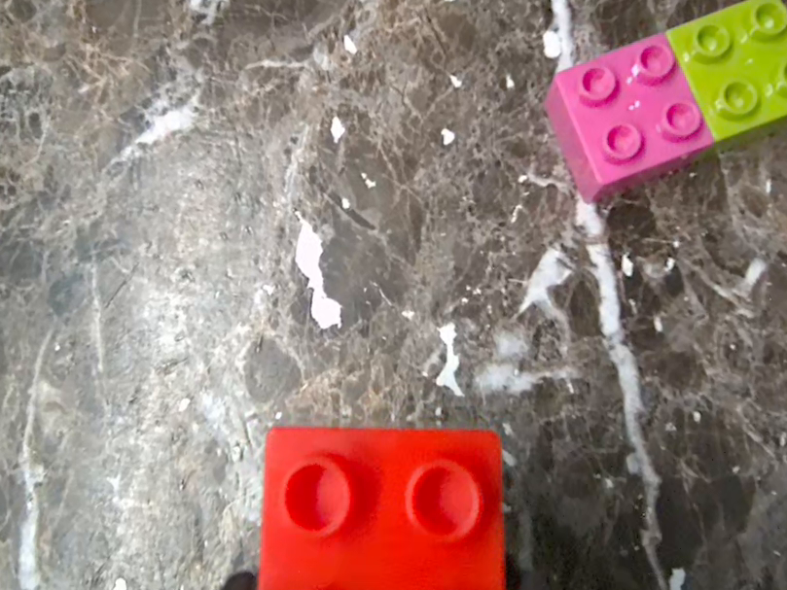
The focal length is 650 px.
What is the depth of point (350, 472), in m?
0.083
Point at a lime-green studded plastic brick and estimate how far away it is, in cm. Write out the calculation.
Position in the image: (741, 52)
Endpoints: (722, 10), (775, 125)
Apparent size = √((775 − 722)² + (125 − 10)²) = 127 px
Actual size ≈ 3.2 cm
Distance = focal length × actual size / apparent size = 650 × 3.2 / 127 = 16.4 cm
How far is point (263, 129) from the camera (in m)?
0.203
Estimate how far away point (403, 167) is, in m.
0.196
